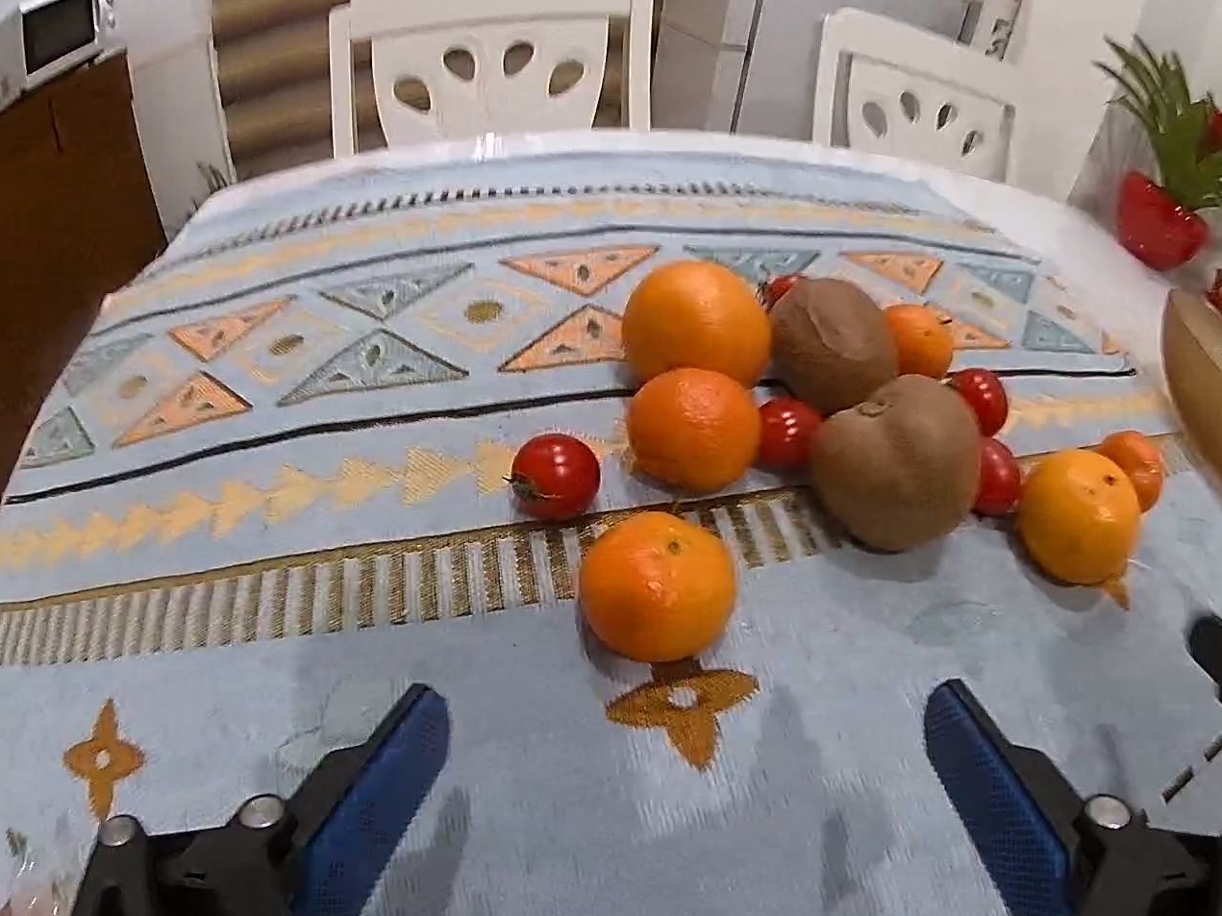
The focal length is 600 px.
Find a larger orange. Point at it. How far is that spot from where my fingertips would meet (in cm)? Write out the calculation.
Where the fingertips would meet: pixel (681, 680), depth ≈ 13.1 cm
Larger orange: pixel (690, 314), depth ≈ 20.1 cm
Ahead = object depth − fingertip depth = 20.1 − 13.1 = 7.0 cm
Right of the fingertips ≈ 0.3 cm
Down from the fingertips ≈ -10.9 cm
Straight-line distance = √(ahead² + right² + down²) = √(7.0² + 0.3² + (-10.9)²) = 13.0 cm
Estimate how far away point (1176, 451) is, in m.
0.288
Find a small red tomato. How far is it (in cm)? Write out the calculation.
Location: (557, 475)
Edges: (510, 476), (599, 476)
Apparent size = 599 − 510 = 89 px
Real size ≈ 2.8 cm
Depth = focal length × real size / apparent size = 600 × 2.8 / 89 = 18.9 cm
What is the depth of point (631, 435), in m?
0.194
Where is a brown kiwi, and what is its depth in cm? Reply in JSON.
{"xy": [899, 461], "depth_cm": 17.4}
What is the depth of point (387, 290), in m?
0.257
